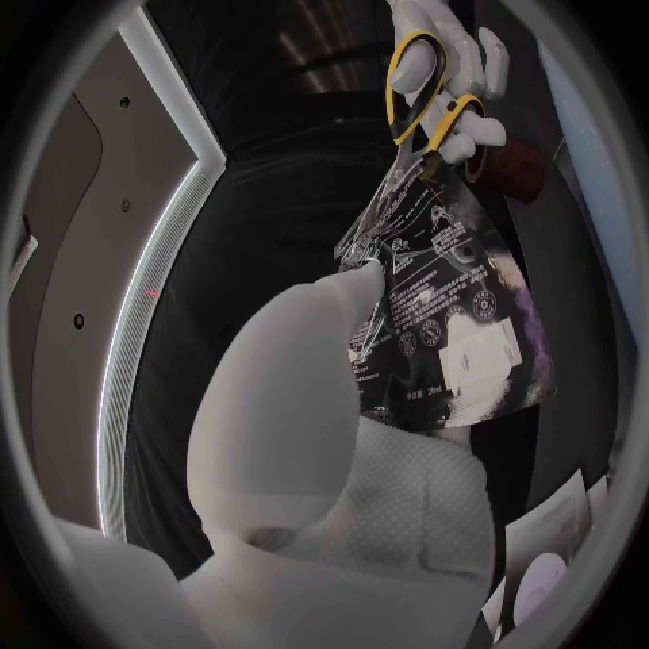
Compute the depth of the surface at column 237, row 304 in camera coordinates. A rough figure will do. Reply in plain English.

Roughly 723 millimetres.

Tell me the distance between the camera and the surface at column 352, row 217. A rough figure will do. Reply in plain English.

Its depth is about 670 millimetres.

Where along the depth axis is the surface at column 200, row 222, counting from the camera? A rough figure will do. Reply in plain English.

Roughly 1036 millimetres.

Relative to the camera, is the surface at column 268, row 152 farther off than the surface at column 284, row 183? (Y/N)

Y.

Looking at this photo, what's the depth of the surface at column 171, row 344? A rough figure will do. Reply in plain English.

Estimated at 794 millimetres.

How distant is the surface at column 352, row 217 from the surface at column 200, row 222? A rough figure will do. Reply in plain English.

Straight line: 1074 millimetres.

If I'm looking through this camera, how far away is the surface at column 212, row 223? A rough figure will do. Reply in plain English.

The camera is 973 millimetres from the surface at column 212, row 223.

How far is the surface at column 237, row 304 located from the surface at column 212, row 223? A rough figure will do. Reply in plain English.

It comes to 618 millimetres.

